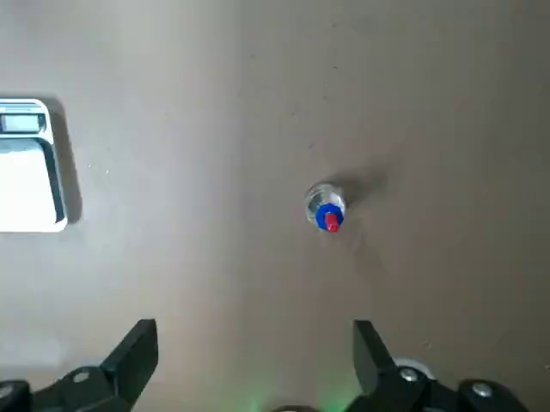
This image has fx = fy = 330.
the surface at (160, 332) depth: 60.8 cm.
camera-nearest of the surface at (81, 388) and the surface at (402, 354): The surface at (81, 388).
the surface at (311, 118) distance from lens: 50.0 cm.
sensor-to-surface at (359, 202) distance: 53.1 cm.
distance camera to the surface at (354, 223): 54.1 cm.
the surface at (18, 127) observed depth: 49.7 cm.
